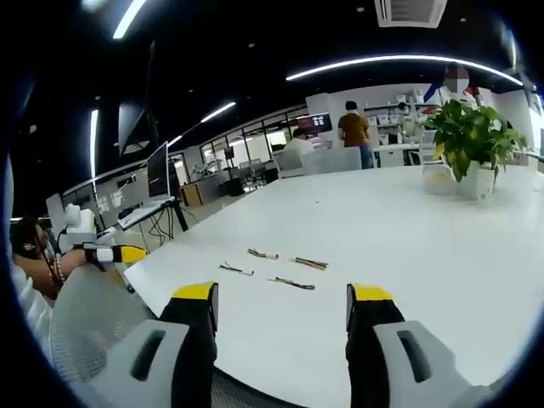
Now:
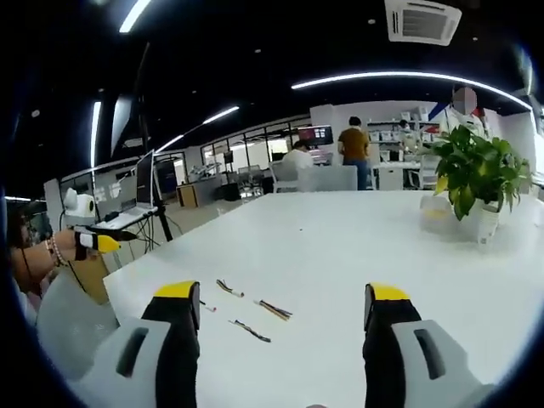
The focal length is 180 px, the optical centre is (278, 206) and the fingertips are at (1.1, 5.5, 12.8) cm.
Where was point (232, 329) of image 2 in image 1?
[272, 285]
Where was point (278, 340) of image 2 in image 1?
[320, 287]
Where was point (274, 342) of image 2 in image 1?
[317, 290]
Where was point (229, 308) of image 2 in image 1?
[266, 269]
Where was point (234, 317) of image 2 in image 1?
[273, 275]
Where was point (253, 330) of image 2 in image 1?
[295, 282]
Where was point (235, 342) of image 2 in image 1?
[276, 297]
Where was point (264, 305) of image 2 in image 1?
[300, 261]
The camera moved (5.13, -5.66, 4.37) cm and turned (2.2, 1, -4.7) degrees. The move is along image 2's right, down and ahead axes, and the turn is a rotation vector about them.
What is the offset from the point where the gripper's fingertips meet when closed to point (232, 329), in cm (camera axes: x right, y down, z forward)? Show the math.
In image 1: (272, 285)
Lens distortion: too large to triangulate
Estimated depth ≈ 24.1 cm
Right of the camera ≈ -7.7 cm
Down from the camera ≈ 20.4 cm
From the fingertips = (right, down, depth) - fingertips = (-7.7, 20.4, 24.1) - (1.1, 5.5, 12.8) = (-8.8, 14.9, 11.3) cm
Between the fingers? no
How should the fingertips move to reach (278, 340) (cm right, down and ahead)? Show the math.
In image 1: (320, 287)
Lens distortion: too large to triangulate
Estimated depth ≈ 21.5 cm
Right of the camera ≈ -0.1 cm
Down from the camera ≈ 20.0 cm
From the fingertips = (right, down, depth) - fingertips = (-0.1, 20.0, 21.5) - (1.1, 5.5, 12.8) = (-1.2, 14.5, 8.7) cm
Between the fingers? no
